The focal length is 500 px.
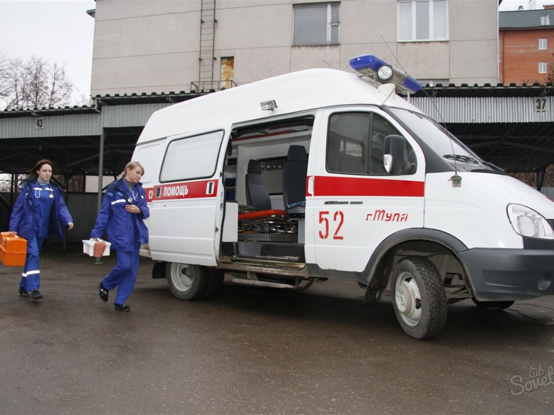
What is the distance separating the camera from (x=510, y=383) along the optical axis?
358 cm

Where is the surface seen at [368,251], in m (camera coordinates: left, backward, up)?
(-0.87, -4.78, -0.42)

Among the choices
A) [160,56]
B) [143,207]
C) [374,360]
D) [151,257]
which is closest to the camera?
[374,360]

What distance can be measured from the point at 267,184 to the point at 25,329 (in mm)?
4373

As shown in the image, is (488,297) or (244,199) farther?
(244,199)

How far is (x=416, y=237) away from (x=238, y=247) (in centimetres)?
262

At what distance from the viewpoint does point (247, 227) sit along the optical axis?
7.26m

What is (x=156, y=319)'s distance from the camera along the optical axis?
562 cm

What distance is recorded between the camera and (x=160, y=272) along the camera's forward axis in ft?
24.0

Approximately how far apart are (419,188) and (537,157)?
12.4 metres

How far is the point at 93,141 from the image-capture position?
49.6ft

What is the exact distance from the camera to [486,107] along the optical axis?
10124 millimetres

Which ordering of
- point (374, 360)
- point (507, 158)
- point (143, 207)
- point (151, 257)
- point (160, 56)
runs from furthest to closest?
1. point (160, 56)
2. point (507, 158)
3. point (151, 257)
4. point (143, 207)
5. point (374, 360)

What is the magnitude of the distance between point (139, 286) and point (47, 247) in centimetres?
1190

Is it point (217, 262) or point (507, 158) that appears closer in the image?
point (217, 262)

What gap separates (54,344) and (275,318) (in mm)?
2412

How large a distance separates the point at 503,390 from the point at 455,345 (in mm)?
1095

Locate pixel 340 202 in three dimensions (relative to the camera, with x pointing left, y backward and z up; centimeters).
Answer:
(-63, -502, 5)

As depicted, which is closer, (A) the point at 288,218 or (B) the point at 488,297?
(B) the point at 488,297

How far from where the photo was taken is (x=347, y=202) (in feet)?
16.3

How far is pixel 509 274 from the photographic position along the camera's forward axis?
408cm

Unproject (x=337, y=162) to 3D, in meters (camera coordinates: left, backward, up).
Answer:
(-0.62, -5.15, 0.47)

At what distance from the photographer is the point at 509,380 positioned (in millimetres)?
3644
